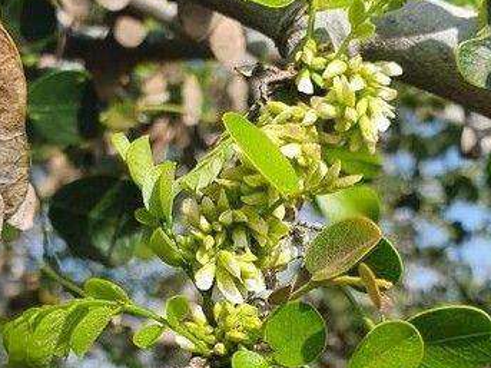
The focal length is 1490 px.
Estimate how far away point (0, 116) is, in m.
0.361
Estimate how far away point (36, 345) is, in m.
0.350
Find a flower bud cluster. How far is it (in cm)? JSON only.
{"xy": [301, 136], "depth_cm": 34.4}
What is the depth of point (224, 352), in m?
0.335
